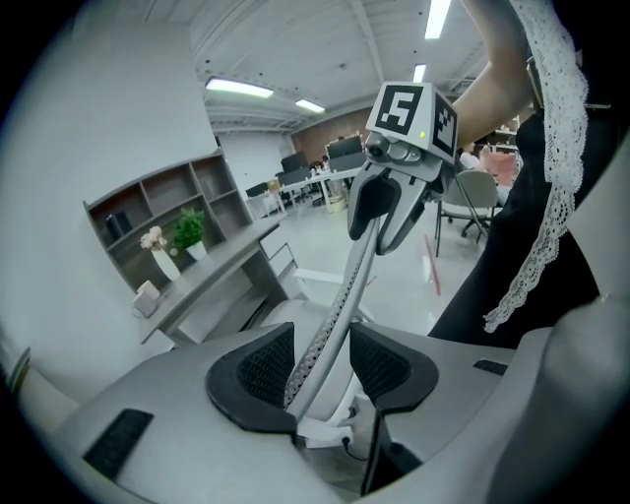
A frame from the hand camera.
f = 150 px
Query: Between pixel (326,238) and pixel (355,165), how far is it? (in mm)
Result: The distance is about 1424 mm.
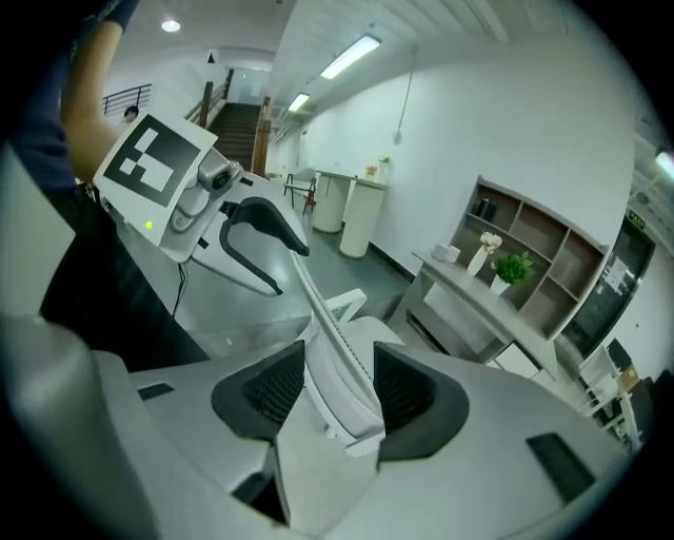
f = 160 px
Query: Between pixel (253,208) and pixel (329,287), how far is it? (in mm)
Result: The distance is about 1050 mm.
